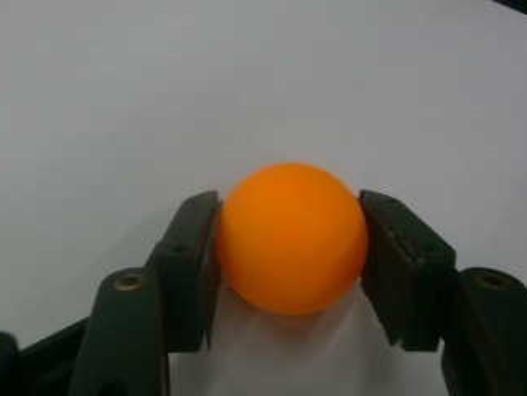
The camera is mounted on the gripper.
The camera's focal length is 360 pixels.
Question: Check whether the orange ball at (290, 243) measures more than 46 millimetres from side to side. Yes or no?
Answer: no

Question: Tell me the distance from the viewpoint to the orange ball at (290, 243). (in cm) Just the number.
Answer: 7.0

